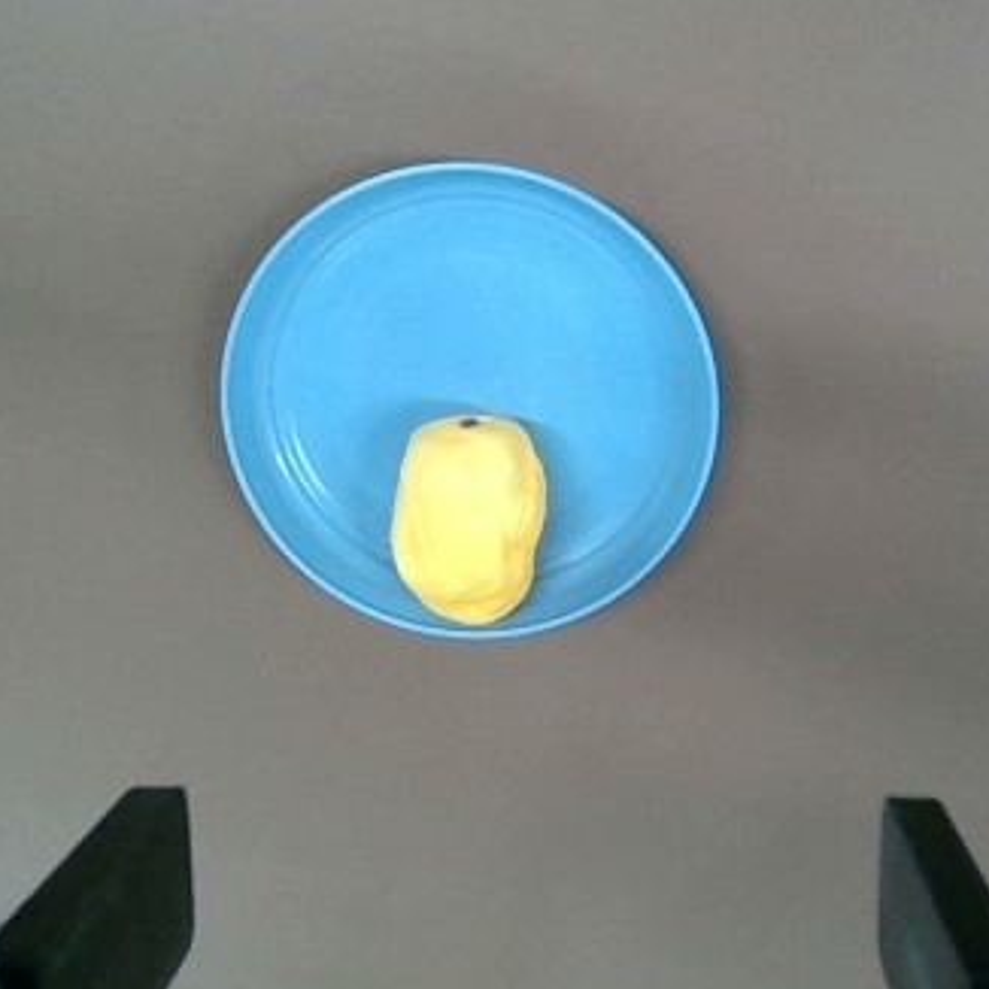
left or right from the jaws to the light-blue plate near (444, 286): Left.
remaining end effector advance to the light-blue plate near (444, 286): 32.0 centimeters.
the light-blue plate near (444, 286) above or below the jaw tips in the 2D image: Above.
